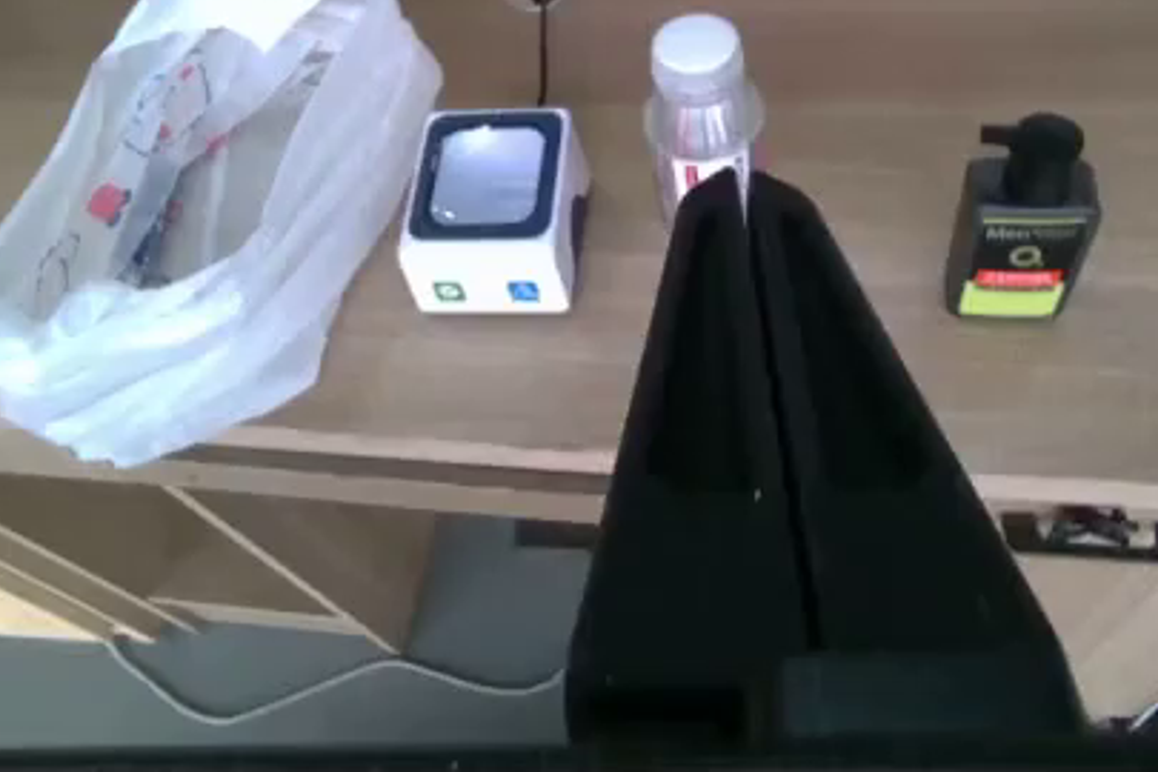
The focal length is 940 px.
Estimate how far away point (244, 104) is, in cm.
68.6
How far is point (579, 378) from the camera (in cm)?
54.1
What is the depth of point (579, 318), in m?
0.563
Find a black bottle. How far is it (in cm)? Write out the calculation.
Position in the image: (1016, 230)
Endpoints: (961, 205), (1095, 233)
Size in pixels = √((1095 - 961)² + (233 - 205)²) = 137 px
Actual size ≈ 6.5 cm
Distance from the camera = focal length × actual size / size in pixels = 940 × 6.5 / 137 = 44.6 cm
